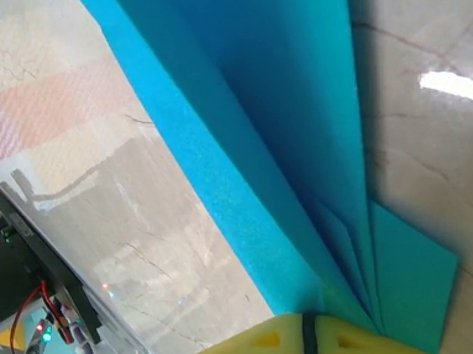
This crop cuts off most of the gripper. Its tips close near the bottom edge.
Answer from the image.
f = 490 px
fingertip move to the paper plane at 238,47 (L/R, U/D, F/B): 0.4 inches to the left, 2.2 inches up, 0.0 inches forward.
